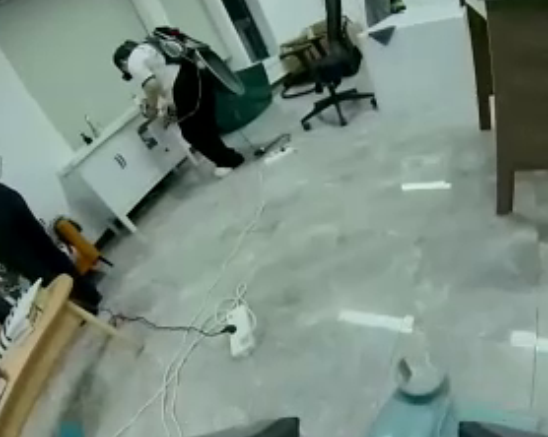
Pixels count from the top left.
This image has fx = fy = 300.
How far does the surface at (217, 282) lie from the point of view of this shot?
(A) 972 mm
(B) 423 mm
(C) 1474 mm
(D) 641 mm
C
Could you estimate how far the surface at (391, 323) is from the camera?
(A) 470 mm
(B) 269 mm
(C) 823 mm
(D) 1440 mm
C
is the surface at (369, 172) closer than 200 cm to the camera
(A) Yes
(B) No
A
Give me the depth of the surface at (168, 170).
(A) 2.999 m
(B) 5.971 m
A
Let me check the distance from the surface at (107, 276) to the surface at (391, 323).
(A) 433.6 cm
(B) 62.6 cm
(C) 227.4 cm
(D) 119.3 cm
C
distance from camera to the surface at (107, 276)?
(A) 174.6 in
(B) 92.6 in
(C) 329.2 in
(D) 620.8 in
B
